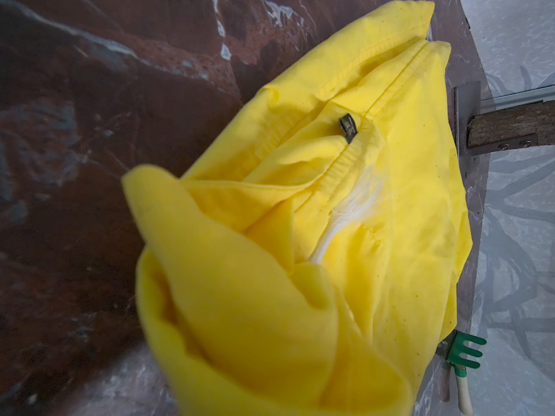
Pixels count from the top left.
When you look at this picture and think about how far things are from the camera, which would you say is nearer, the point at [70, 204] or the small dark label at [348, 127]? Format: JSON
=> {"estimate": "point at [70, 204]"}
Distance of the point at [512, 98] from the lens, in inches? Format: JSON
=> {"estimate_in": 22.1}
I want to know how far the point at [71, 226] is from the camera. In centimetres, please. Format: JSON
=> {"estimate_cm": 8.0}
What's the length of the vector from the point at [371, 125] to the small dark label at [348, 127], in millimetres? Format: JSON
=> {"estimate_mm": 27}
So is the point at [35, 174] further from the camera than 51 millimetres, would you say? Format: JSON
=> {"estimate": true}
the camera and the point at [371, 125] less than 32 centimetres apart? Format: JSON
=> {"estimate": true}
